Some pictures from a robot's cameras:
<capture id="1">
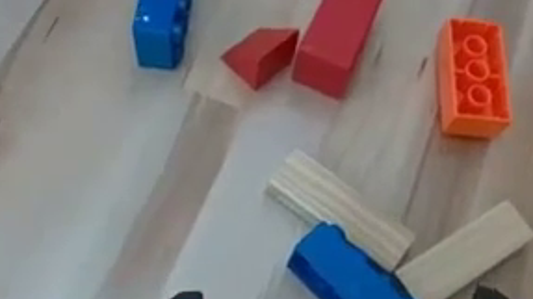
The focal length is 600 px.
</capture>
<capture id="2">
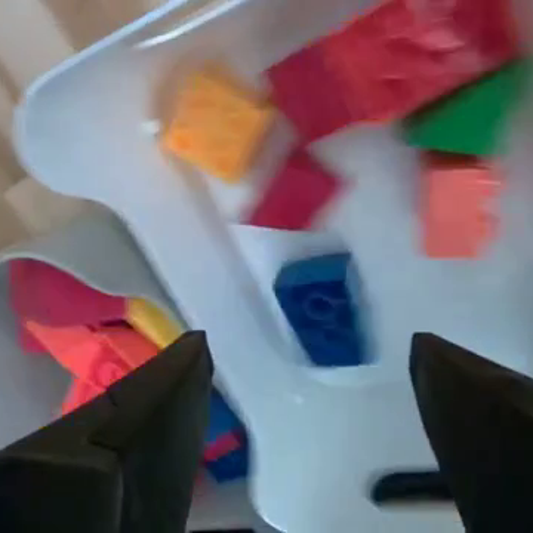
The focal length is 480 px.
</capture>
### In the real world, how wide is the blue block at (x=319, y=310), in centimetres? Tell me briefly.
Around 3.2 centimeters across.

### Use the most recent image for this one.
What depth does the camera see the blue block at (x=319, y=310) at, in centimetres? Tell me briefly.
Maybe 20.9 centimeters.

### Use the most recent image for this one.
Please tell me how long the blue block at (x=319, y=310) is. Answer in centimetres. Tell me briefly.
Around 5.2 centimeters, longest side.

